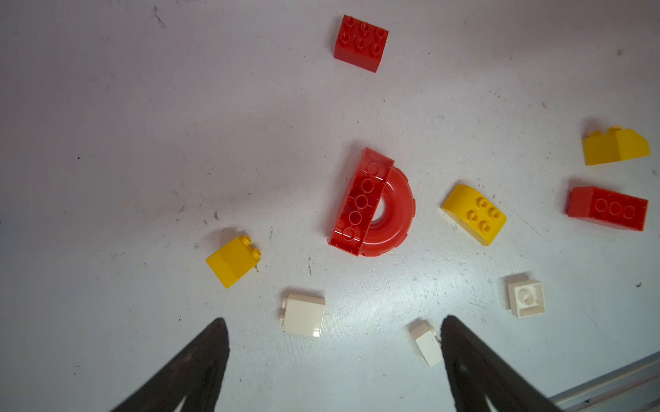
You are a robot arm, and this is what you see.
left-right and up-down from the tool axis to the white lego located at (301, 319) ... Left 1.2 inches and down 4.4 inches
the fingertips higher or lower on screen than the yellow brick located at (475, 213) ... Lower
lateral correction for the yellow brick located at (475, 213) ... Right
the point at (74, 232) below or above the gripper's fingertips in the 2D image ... Above
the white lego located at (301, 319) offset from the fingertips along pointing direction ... 3.6 inches
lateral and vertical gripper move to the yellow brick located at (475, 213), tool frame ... Right 5.7 inches and down 1.0 inches
